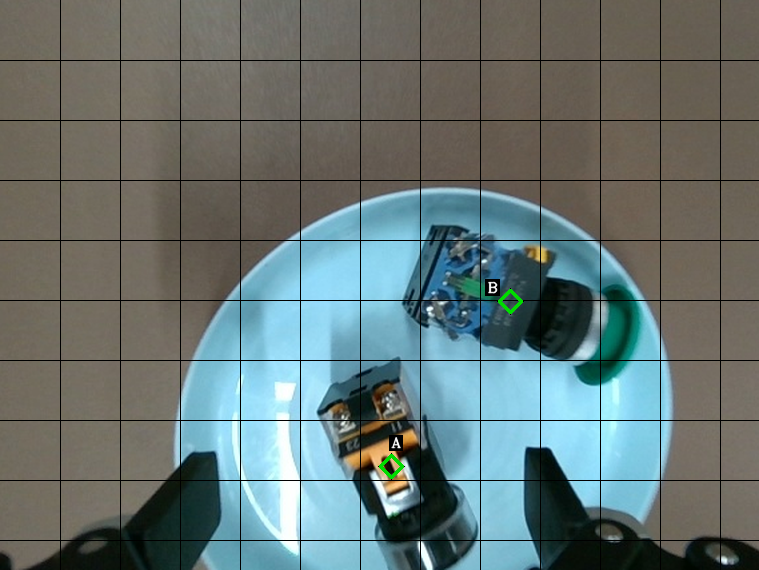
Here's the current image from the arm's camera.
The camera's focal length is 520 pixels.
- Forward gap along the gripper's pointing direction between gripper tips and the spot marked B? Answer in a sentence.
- Measured along the approach axis, the fingertips are short of the spot marked B by 10 mm.
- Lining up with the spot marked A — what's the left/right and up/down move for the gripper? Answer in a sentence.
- In its own frame, the gripper should go toward the spot marked A by 5 mm to the right and 1 mm down.
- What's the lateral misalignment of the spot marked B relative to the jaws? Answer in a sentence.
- The lateral shift required before the jaws line up with the spot marked B is 44 mm to the right.
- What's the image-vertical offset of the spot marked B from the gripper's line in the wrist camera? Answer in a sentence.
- The vertical component of the spot marked B's offset from the gripper axis, in the wrist image, is 50 mm up.
